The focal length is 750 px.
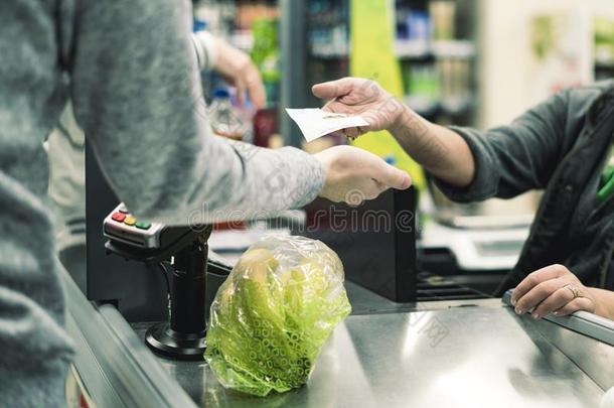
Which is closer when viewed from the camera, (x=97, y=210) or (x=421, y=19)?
(x=97, y=210)

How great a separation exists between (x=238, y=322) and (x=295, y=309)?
0.09m

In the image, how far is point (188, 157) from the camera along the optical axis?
2.57 feet

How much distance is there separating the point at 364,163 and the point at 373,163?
20 millimetres

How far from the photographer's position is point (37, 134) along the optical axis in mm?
747

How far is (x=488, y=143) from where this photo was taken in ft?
6.66

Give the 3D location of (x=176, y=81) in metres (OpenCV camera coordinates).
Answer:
(-0.13, -0.12, 0.76)

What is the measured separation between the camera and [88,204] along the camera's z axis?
132 cm

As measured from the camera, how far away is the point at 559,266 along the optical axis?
134 centimetres

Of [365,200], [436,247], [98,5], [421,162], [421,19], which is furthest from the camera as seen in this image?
[421,19]

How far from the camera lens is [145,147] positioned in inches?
29.9

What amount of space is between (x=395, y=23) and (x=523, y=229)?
2.05 m

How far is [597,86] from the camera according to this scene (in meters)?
2.08

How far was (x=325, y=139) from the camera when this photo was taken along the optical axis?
4.23 meters

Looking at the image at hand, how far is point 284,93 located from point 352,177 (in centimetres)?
326

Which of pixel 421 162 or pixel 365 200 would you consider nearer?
pixel 365 200

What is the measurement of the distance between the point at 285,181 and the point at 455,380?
0.42 meters

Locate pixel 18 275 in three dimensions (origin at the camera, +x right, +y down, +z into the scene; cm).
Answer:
(-29, 7, 74)

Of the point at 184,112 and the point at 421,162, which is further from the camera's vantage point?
the point at 421,162

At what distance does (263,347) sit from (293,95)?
3.29 metres

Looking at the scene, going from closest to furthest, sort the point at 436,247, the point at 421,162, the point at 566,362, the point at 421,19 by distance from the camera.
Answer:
the point at 566,362
the point at 421,162
the point at 436,247
the point at 421,19

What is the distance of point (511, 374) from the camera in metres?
1.12

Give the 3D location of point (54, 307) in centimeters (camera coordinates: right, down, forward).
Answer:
(-27, 11, 79)
